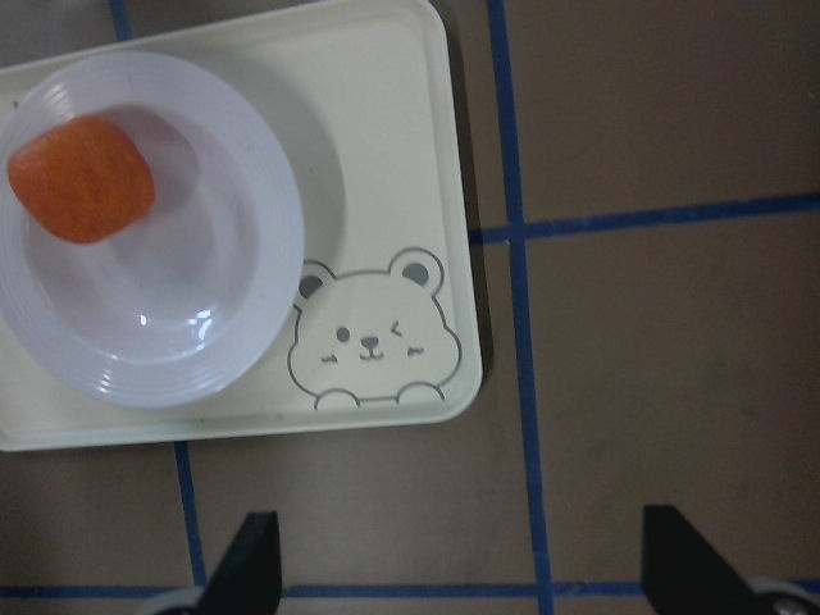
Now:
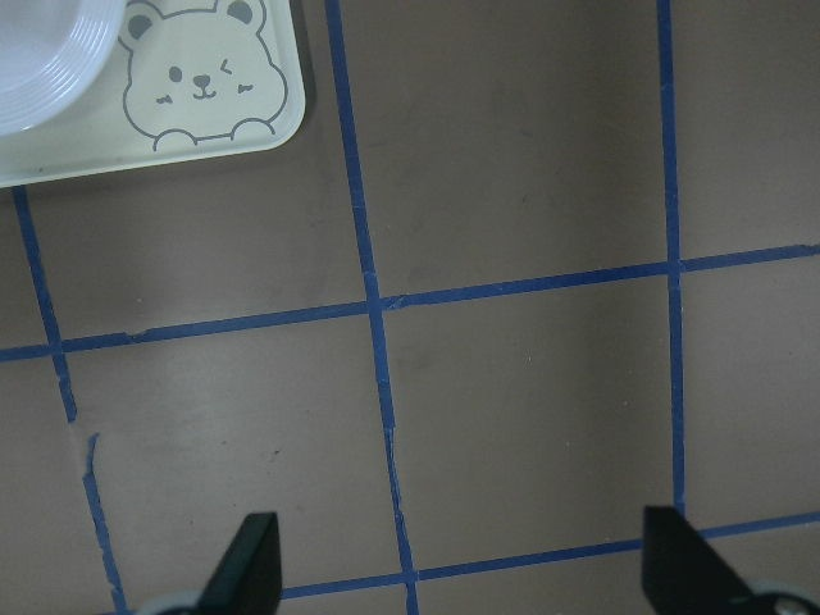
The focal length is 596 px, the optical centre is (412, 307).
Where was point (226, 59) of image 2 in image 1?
[397, 321]
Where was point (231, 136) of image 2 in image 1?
[396, 399]
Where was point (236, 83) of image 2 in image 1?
[406, 346]
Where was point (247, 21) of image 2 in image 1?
[423, 283]
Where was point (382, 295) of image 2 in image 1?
[555, 579]
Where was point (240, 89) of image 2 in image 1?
[410, 351]
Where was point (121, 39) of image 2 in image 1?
[290, 297]
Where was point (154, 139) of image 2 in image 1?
[315, 397]
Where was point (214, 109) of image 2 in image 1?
[380, 371]
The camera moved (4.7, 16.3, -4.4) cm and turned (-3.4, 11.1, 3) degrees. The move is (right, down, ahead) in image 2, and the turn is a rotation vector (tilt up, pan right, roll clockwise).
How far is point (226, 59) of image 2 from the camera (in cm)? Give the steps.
Match in image 1: (397, 321)
Lens distortion: small
With the camera's turn undone = (397, 321) rotated by (3.4, -11.1, -3) degrees = (279, 289)
Parallax in y = 289 - 59 = 230 px
Pixels from centre = 289 - 307 = -18 px
Depth = (focal length × move down - pixels from centre × move ahead) / parallax = (596 × 16.3 - (-18) × (-4.4)) / 230 = (9714.8 - 79.2) / 230 = 9635.6 / 230 = 41.9 cm
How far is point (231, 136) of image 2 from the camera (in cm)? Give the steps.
Match in image 1: (396, 399)
Lens distortion: small
With the camera's turn undone = (396, 399) rotated by (3.4, -11.1, -3) degrees = (283, 369)
Parallax in y = 369 - 136 = 233 px
Pixels from centre = 369 - 307 = 62 px
Depth = (focal length × move down - pixels from centre × move ahead) / parallax = (596 × 16.3 - 62 × (-4.4)) / 233 = (9714.8 - (-272.8)) / 233 = 9987.6 / 233 = 42.9 cm
